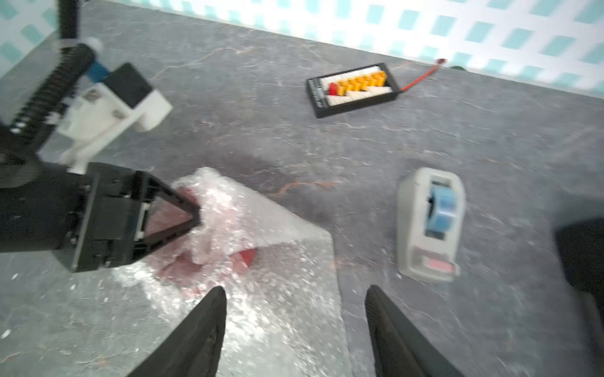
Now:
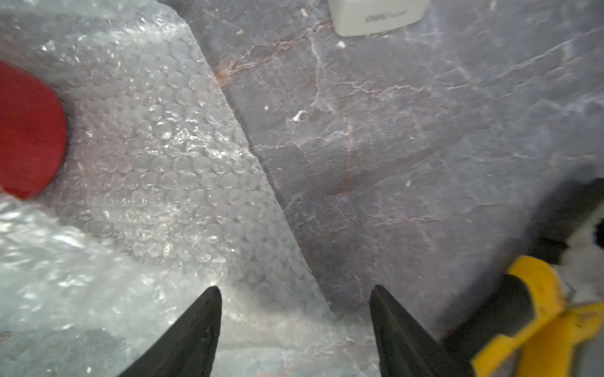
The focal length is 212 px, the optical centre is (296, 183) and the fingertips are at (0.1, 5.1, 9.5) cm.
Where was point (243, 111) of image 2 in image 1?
[342, 287]
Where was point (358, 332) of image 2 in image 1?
out of view
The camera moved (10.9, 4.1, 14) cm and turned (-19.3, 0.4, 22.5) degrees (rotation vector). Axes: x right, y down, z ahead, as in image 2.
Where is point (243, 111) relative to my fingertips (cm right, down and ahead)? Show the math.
In image 1: (342, 287)
Lens distortion: small
Corrected for the turn = (342, 287) rotated by (19.3, -0.4, -22.5) degrees = (357, 188)
Shift in x = 357 - 243 = 114 px
Pixels from centre = 357 - 296 = 61 px
Depth = (focal length × move right - pixels from centre × move ahead) / shift = (212 × 10.9 - 61 × 14) / 114 = (2310.8 - 854) / 114 = 1456.8 / 114 = 12.8 cm
Right of the camera ≈ -3.3 cm
Down from the camera ≈ -4.0 cm
From the fingertips = (right, down, depth) - fingertips = (-3.3, -4.0, 12.8) - (0.1, 5.1, 9.5) = (-3.4, -9.1, 3.3) cm
Between the fingers? no
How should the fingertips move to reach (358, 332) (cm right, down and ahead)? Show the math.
In image 1: out of view, so can't triangulate
Estimated depth ≈ 11.9 cm
Right of the camera ≈ 3.5 cm
Down from the camera ≈ 7.8 cm
From the fingertips = (right, down, depth) - fingertips = (3.5, 7.8, 11.9) - (0.1, 5.1, 9.5) = (3.4, 2.7, 2.4) cm
Between the fingers? no
